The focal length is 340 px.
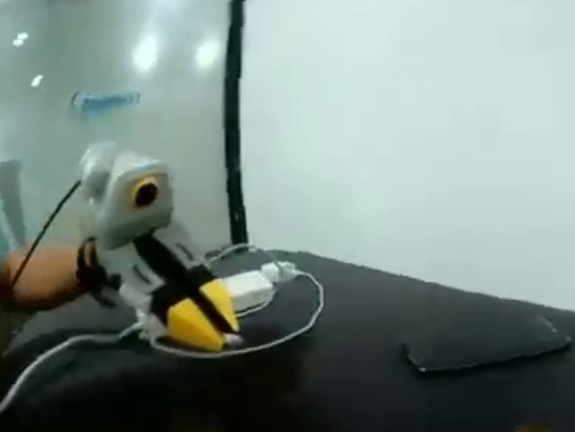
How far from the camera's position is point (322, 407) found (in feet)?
0.734

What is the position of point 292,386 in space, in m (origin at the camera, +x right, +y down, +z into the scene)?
(-0.001, 0.143, 0.261)

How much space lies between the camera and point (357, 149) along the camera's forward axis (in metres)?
0.628

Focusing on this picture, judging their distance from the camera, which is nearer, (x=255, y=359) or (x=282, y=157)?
(x=255, y=359)

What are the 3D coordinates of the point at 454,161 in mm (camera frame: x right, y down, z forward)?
(236, -87, 444)

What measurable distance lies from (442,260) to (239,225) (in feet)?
2.570

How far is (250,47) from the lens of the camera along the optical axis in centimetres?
102.2

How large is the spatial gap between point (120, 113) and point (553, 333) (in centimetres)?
118.6

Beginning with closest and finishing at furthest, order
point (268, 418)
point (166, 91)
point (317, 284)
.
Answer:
point (268, 418)
point (317, 284)
point (166, 91)

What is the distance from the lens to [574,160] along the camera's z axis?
28.5 centimetres

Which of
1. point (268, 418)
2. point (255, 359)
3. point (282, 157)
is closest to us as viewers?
point (268, 418)

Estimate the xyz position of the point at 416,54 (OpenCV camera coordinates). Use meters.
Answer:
(0.189, -0.274, 0.481)

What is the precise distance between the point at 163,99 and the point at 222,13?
15.80 inches

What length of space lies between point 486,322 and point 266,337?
0.849 feet

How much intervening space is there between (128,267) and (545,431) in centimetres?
34.3

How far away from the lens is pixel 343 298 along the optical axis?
18.80 inches

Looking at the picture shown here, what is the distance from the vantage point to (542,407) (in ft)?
0.519

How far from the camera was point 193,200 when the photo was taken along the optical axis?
43.89 inches

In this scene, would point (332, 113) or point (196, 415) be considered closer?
point (196, 415)

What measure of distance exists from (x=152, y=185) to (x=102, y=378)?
0.712 feet

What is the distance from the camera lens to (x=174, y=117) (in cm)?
106.3

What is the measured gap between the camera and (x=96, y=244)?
27.0 cm

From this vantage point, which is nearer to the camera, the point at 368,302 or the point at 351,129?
the point at 368,302
